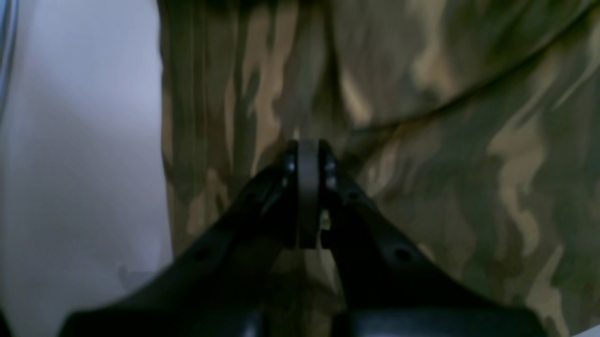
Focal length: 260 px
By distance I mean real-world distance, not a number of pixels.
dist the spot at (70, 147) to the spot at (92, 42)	2.6 inches
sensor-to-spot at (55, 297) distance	7.4 inches
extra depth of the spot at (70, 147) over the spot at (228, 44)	1.0 inches
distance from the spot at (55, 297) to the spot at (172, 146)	6.4 inches
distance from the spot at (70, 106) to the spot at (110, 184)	2.1 inches
